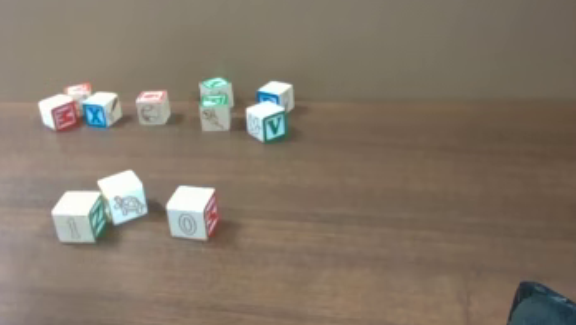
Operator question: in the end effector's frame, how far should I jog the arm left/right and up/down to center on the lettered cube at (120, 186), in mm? 109mm to the left / 169mm down
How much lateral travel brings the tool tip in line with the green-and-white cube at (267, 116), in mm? 14mm to the right
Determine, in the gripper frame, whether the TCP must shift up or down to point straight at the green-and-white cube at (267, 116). down
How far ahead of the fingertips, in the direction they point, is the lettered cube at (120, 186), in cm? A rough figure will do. 30cm
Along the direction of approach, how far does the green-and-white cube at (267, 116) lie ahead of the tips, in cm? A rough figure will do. 42cm
